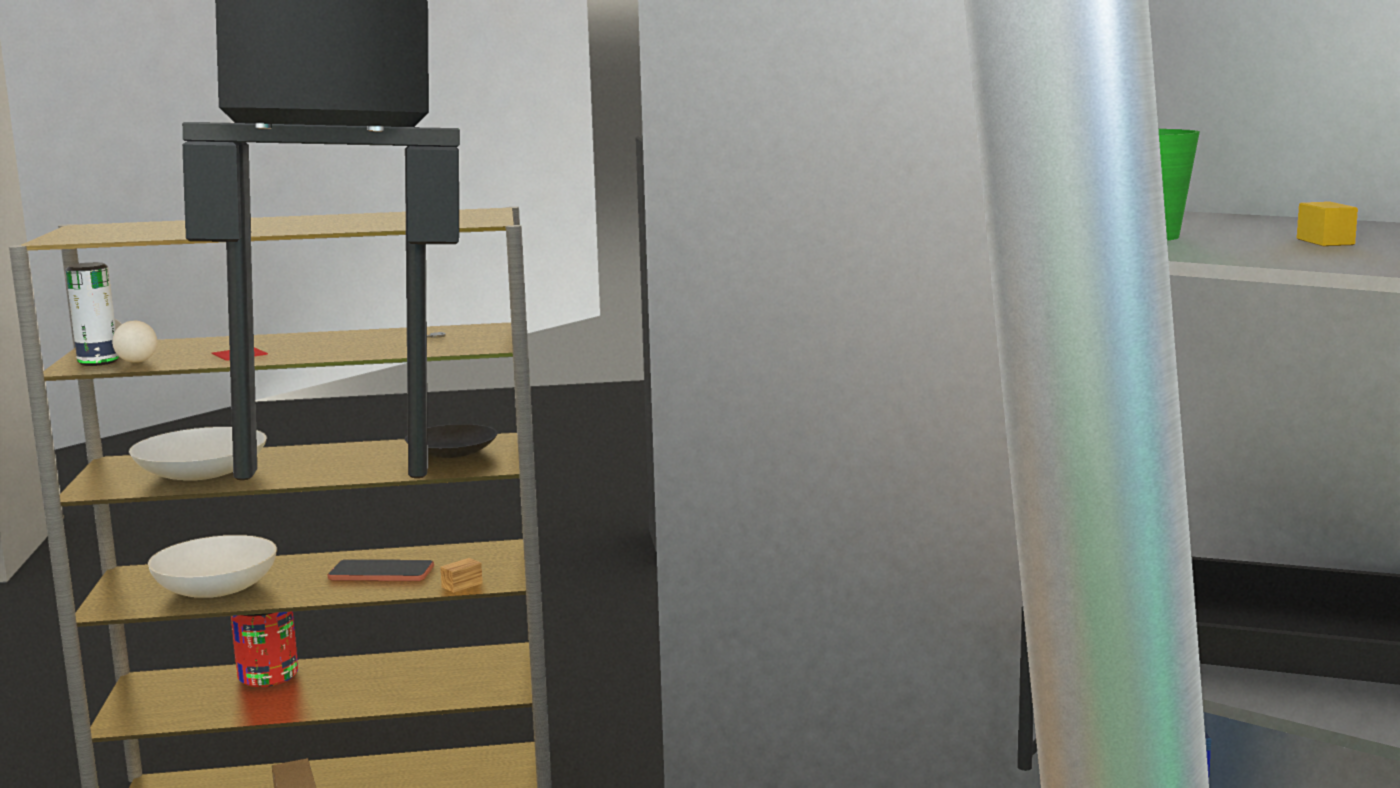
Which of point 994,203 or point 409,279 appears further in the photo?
point 409,279

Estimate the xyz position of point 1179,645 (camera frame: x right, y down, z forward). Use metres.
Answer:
(0.116, 0.061, 0.359)

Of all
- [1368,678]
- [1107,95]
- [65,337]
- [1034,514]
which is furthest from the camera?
[65,337]

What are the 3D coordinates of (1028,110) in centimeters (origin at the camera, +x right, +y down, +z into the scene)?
(7.4, -6.4, 33.7)

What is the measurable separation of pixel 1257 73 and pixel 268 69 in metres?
0.984

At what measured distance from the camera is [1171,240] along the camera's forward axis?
1.114 m

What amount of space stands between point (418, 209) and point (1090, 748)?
26.3 centimetres

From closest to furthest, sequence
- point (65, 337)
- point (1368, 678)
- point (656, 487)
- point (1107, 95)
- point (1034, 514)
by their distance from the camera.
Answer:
1. point (1107, 95)
2. point (1034, 514)
3. point (1368, 678)
4. point (656, 487)
5. point (65, 337)

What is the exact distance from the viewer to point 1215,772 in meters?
1.369

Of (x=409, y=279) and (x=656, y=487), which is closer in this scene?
(x=409, y=279)

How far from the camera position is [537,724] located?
2144 millimetres

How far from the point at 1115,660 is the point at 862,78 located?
0.819 m

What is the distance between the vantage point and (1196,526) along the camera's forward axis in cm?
133.2

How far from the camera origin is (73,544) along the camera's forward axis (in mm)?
3432

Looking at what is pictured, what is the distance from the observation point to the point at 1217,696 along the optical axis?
3.519ft

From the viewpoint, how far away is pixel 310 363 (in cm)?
199.1

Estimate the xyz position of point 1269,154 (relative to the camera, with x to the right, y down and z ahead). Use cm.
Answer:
(47.0, -19.7, 122.9)

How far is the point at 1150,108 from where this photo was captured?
13.46 inches

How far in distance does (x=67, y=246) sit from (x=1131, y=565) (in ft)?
5.990

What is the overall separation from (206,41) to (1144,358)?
178.91 inches

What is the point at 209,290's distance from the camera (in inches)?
180.66

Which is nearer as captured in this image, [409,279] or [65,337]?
[409,279]

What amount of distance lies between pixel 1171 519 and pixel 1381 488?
985mm
